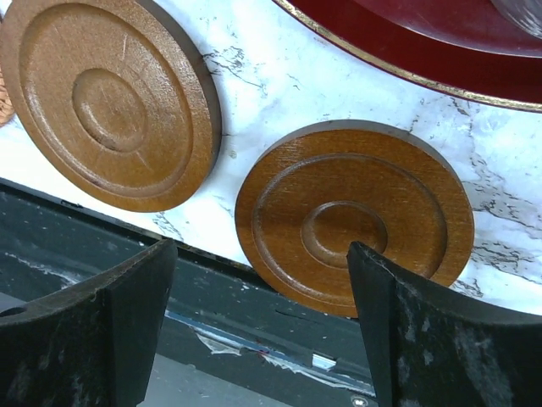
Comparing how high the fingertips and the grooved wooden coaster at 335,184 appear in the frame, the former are lower.
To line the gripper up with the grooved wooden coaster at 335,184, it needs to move 1.3 inches to the right.
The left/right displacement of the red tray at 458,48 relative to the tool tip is 2.7 inches to the right.
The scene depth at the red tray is 4.3 inches.
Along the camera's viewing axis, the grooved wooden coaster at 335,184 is 5.7 inches out.
